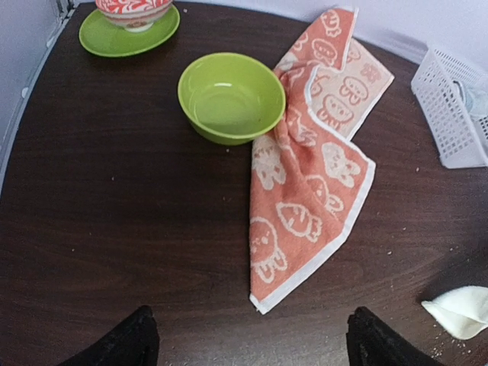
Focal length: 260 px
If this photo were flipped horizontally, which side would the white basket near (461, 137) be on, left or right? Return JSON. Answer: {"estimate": "left"}
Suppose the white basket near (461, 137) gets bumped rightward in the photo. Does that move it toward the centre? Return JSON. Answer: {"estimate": "no"}
